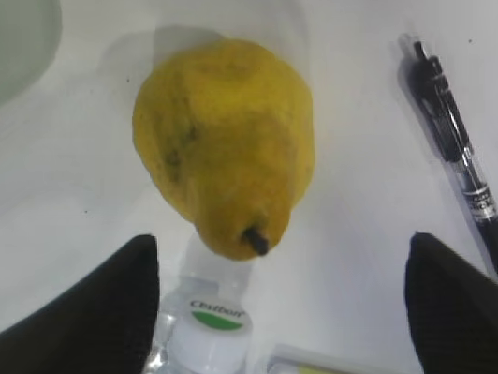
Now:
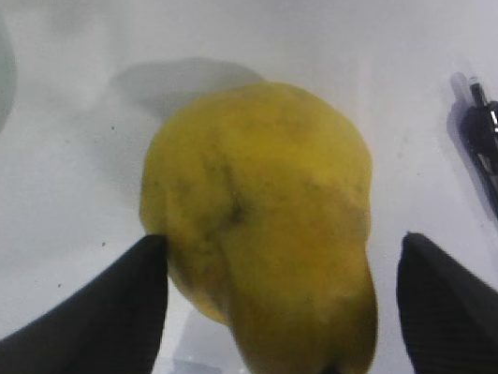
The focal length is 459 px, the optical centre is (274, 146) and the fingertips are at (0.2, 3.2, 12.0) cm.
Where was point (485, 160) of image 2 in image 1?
[428, 105]
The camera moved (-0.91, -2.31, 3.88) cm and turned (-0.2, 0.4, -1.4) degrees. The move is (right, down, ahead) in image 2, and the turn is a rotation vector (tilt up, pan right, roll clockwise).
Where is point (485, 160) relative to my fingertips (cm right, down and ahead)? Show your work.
In image 1: (428, 105)
Lens distortion: small
With the camera's turn undone = (428, 105) rotated by (0.2, -0.4, 1.4) degrees = (425, 107)
Shift in x = 425 − 485 = -60 px
Pixels from centre = 425 − 274 = 151 px
Depth = (focal length × move right − pixels from centre × move ahead) / shift = (459 × (-0.91) − 151 × 3.88) / (-60) = (-417.69 − 585.88) / (-60) = -1003.57 / (-60) = 16.7 cm
Right of the camera = (x − centre x) × depth / focal length = (485 − 274) × 16.7 / 459 = 7.7 cm
Down from the camera = (y − centre y) × depth / focal length = (160 − 146) × 16.7 / 459 = 0.5 cm
Offset = (right, down, depth) − fingertips = (7.7, 0.5, 16.7) − (0.2, 3.2, 12.0) = (7.5, -2.7, 4.7) cm
Between the fingers? no
